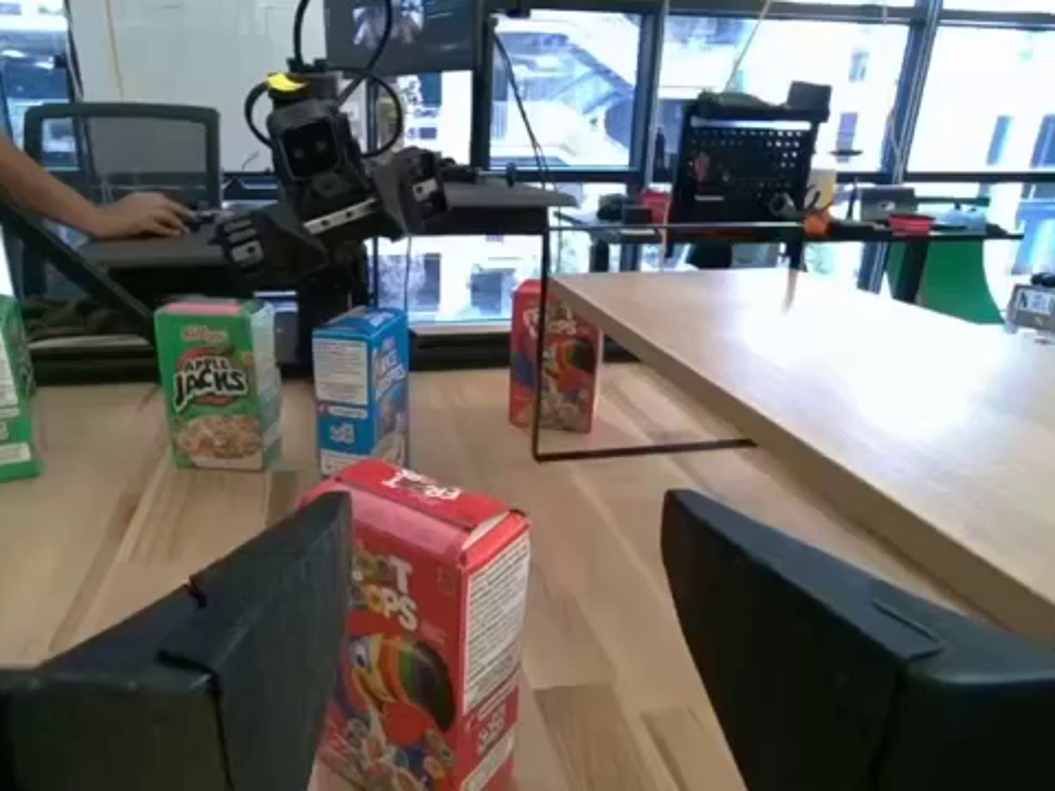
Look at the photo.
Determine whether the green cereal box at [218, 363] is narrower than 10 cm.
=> yes
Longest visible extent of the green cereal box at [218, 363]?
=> 12.5 cm
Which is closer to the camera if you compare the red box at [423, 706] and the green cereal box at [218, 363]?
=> the red box
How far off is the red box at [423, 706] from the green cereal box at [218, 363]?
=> 33.6 cm
